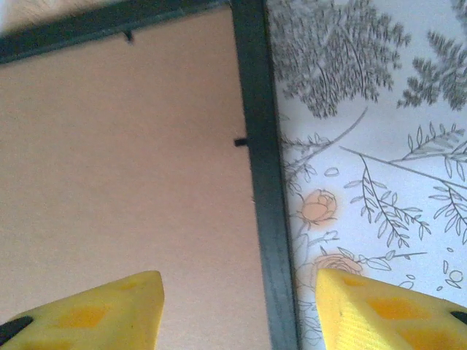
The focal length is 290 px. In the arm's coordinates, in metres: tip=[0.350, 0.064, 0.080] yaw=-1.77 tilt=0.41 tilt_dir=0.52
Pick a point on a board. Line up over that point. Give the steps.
Board: pixel (124, 146)
Spot straight below the gripper: (267, 229)
Error right in the picture ~ -0.088 m
Error up in the picture ~ 0.042 m
Picture right, in the arm's axes = (cos(yaw), sin(yaw)) = (cos(-1.77), sin(-1.77)) = (-0.198, -0.980)
Picture up, in the arm's axes = (-sin(yaw), cos(yaw)) = (0.980, -0.198)
Move = error right * picture right + error up * picture up = -0.088 * (-0.198, -0.980) + 0.042 * (0.980, -0.198) = (0.059, 0.078) m
New position = tip + move = (0.350, 0.064) + (0.059, 0.078) = (0.409, 0.142) m
Distance to move = sqrt(0.059**2 + 0.078**2) = 0.098 m
Lined up already (within 0.02 m)? 0.098 >= 0.02, so no
